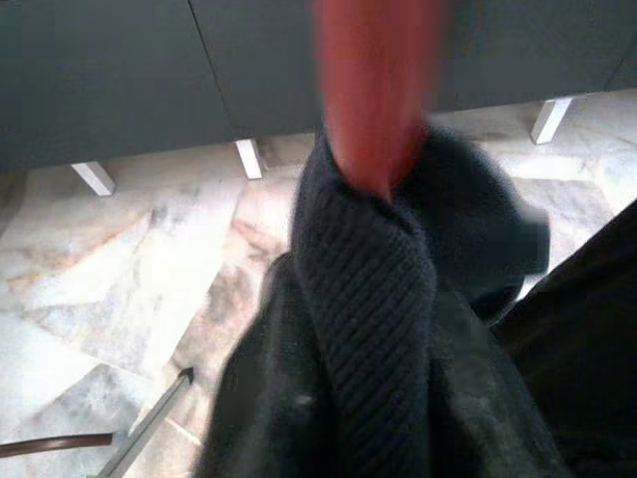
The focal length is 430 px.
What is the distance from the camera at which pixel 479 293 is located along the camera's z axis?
102 millimetres

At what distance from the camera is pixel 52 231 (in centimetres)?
93.2

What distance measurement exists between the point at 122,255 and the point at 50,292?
0.158 m

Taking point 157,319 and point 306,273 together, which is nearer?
point 306,273

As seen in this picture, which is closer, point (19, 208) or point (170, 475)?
point (170, 475)

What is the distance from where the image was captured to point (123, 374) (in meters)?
0.760

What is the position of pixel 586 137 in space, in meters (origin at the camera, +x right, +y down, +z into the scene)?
(0.607, -0.230, 0.931)

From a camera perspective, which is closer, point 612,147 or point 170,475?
point 170,475

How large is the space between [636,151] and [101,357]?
3.896 feet

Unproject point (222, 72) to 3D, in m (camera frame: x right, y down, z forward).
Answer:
(-0.138, -0.241, 0.606)

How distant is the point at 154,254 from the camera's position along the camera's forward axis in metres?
0.880

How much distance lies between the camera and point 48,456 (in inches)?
27.15

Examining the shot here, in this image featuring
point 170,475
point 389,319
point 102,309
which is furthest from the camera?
point 102,309

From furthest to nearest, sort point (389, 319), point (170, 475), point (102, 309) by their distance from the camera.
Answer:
point (102, 309) > point (170, 475) > point (389, 319)

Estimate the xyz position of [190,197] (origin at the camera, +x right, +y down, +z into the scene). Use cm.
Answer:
(-28.6, -9.2, 93.9)

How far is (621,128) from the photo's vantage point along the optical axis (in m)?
0.936

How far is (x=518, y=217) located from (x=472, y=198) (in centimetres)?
1.3

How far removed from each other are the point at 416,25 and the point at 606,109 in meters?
1.151

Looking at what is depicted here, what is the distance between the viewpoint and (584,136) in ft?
3.062

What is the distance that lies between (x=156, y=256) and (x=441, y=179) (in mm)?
870

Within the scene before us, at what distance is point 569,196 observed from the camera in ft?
2.827

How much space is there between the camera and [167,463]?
66.6cm

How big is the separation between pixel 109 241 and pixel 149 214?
3.92 inches
